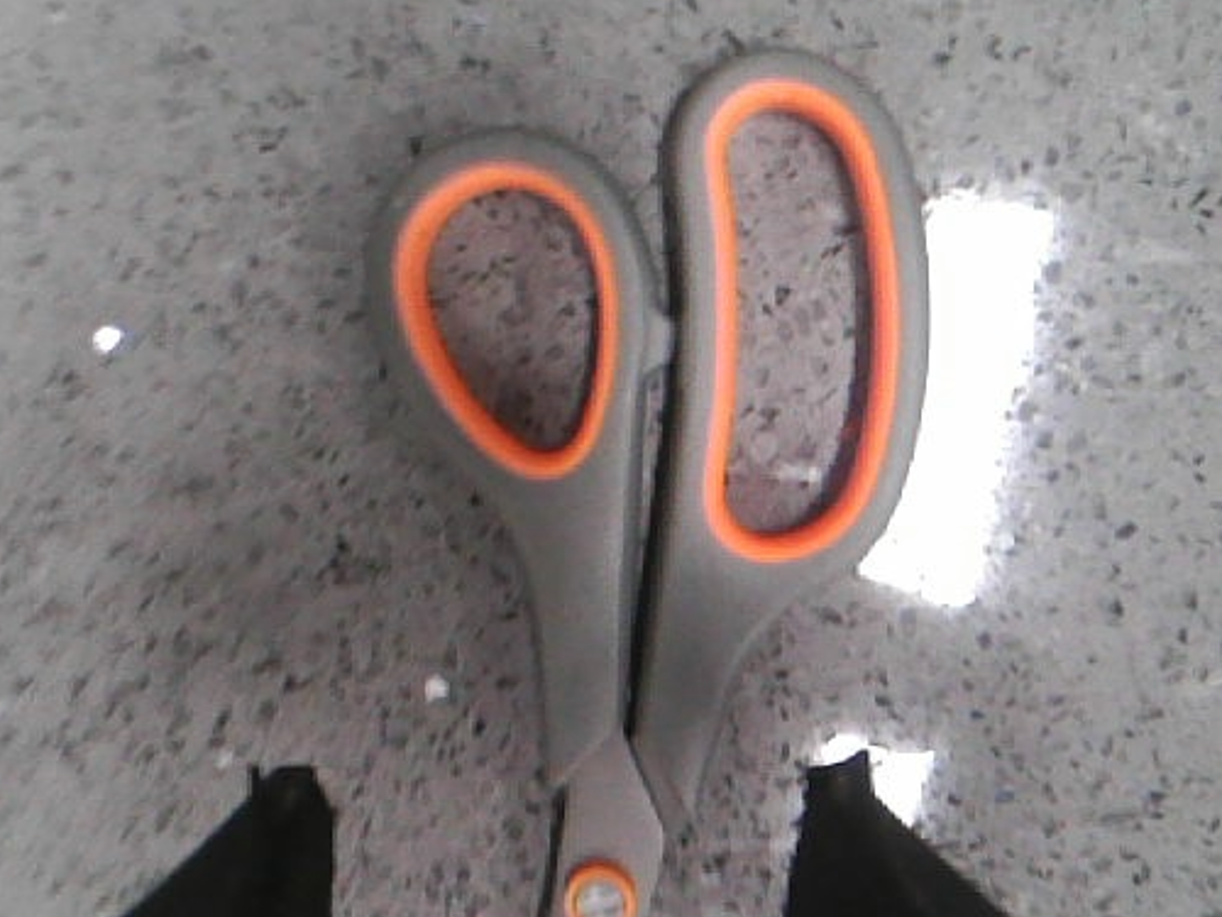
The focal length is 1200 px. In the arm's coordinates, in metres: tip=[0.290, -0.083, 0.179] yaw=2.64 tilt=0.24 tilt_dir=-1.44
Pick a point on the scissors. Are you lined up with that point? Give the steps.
Scissors: pixel (639, 644)
Where the gripper would land: (611, 684)
Offset right in the picture ≈ 0.004 m
Offset up in the picture ≈ 0.006 m
Picture right, in the arm's axes = (cos(yaw), sin(yaw)) = (cos(2.64), sin(2.64)) = (-0.877, 0.481)
Picture up, in the arm's axes = (-sin(yaw), cos(yaw)) = (-0.481, -0.877)
Move = offset right × picture right + offset up × picture up = 0.004 × (-0.877, 0.481) + 0.006 × (-0.481, -0.877) = (-0.006, -0.003) m
New position = tip + move = (0.290, -0.083) + (-0.006, -0.003) = (0.284, -0.086) m
Length of the move = √((-0.006)² + (-0.003)²) = 0.007 m
Lined up (within 0.02 m)? 0.007 < 0.02, so yes
